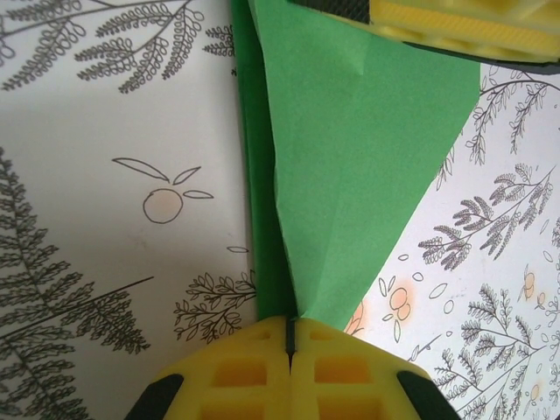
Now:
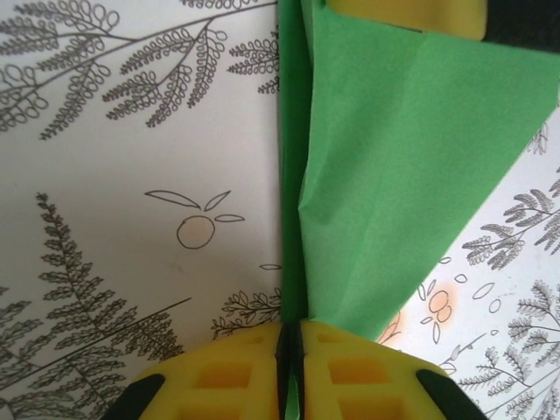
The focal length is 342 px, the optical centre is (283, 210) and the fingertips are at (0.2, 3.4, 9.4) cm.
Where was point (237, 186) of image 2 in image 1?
[206, 164]
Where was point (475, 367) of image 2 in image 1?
[433, 369]
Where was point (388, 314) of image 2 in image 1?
[351, 307]
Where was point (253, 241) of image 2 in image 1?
[220, 221]
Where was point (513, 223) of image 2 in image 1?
[461, 226]
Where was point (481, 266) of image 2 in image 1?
[435, 266]
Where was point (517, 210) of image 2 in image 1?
[464, 214]
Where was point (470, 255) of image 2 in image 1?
[425, 254]
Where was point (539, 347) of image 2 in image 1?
[488, 351]
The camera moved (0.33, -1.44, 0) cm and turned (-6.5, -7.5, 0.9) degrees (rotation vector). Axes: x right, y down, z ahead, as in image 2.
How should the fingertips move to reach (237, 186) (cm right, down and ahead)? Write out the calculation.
Same point in image 1: (206, 164)
Lens distortion: small
With the camera's turn undone = (206, 164) rotated by (6.5, 7.5, -0.9) degrees = (250, 126)
Parallax in y = 126 − 186 = -60 px
Pixels from centre = 126 − 210 = -84 px
Depth = (focal length × move down − pixels from centre × move ahead) ÷ parallax = (342 × (-1.44) − (-84) × 0) ÷ (-60) = (-492.48 − 0) ÷ (-60) = -492.48 ÷ (-60) = 8.2 cm
Right of the camera = (x − centre x) × depth ÷ focal length = (237 − 283) × 8.2 ÷ 342 = -1.1 cm
Down from the camera = (y − centre y) × depth ÷ focal length = (186 − 210) × 8.2 ÷ 342 = -0.6 cm
Offset = (right, down, depth) − fingertips = (-1.1, -0.6, 8.2) − (0.2, 3.4, 9.4) = (-1.3, -4.0, -1.2) cm
If I closed now, would that point be between the fingertips? no
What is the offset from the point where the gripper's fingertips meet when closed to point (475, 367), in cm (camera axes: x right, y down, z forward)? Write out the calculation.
Same point in image 1: (433, 369)
Lens distortion: small
With the camera's turn undone = (433, 369) rotated by (6.5, 7.5, -0.9) degrees = (484, 330)
Parallax in y = 330 − 367 = -37 px
Pixels from centre = 330 − 210 = 120 px
Depth = (focal length × move down − pixels from centre × move ahead) ÷ parallax = (342 × (-1.44) − 120 × 0) ÷ (-37) = (-492.48 − 0) ÷ (-37) = -492.48 ÷ (-37) = 13.3 cm
Right of the camera ≈ 7.6 cm
Down from the camera ≈ 6.2 cm
Offset = (right, down, depth) − fingertips = (7.6, 6.2, 13.3) − (0.2, 3.4, 9.4) = (7.4, 2.8, 3.9) cm
If I closed now, would that point be between the fingertips? no
